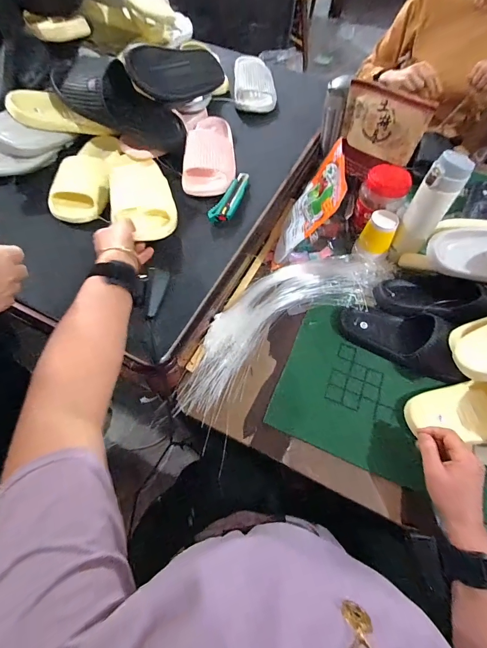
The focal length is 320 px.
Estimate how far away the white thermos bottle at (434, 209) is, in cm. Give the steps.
Opposite edges: (462, 153), (394, 260)
Physical size ≈ 24.2 cm
Size in the image = √((462 - 394)² + (260 - 153)²) = 127 px
Distance from the camera = focal length × physical size / size in the image = 320 × 24.2 / 127 = 61.0 cm
